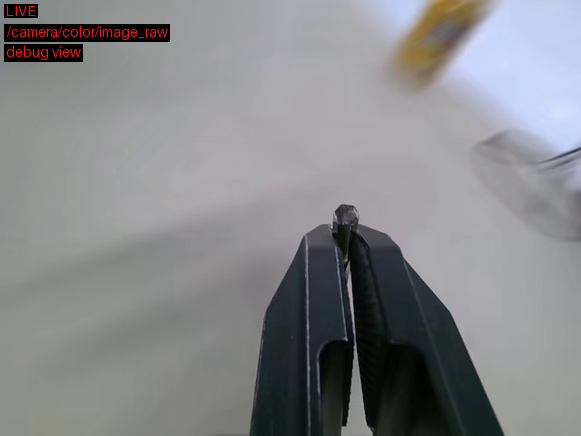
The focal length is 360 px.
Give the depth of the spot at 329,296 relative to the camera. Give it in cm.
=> 6.6
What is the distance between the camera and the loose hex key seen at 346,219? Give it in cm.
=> 9.1
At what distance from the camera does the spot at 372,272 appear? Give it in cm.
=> 7.1
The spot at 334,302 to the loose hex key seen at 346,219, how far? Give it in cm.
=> 3.1
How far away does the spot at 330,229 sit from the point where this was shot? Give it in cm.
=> 9.5
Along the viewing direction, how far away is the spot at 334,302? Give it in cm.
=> 6.5
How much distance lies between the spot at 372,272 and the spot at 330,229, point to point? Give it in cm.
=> 2.6
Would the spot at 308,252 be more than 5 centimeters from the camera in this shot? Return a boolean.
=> true
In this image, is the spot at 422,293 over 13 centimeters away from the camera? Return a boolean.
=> false
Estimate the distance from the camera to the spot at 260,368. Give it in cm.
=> 5.8
